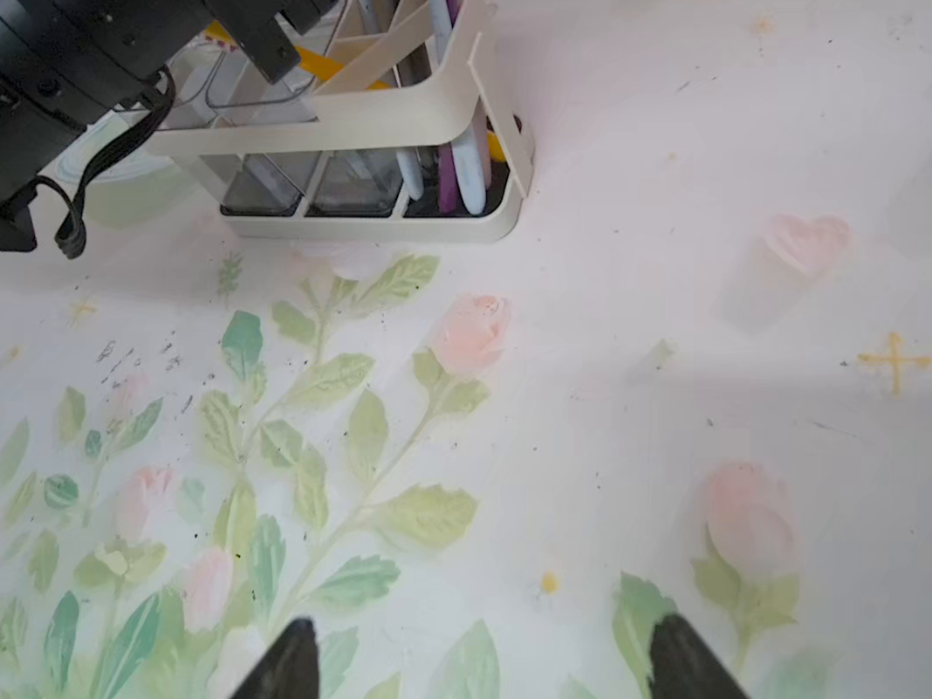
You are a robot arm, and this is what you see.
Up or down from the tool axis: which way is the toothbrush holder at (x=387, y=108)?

Go up.

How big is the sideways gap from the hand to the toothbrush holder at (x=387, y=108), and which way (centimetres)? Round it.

Best guess: 5 centimetres to the left.

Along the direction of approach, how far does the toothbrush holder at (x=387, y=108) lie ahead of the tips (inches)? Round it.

9 inches in the pointing direction.

